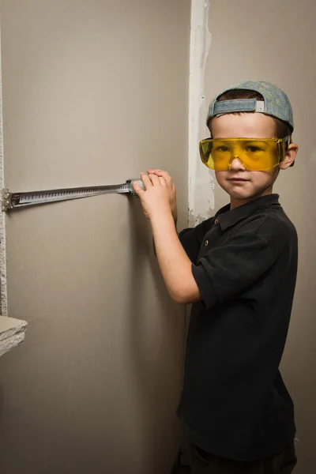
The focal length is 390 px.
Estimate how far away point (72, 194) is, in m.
0.604
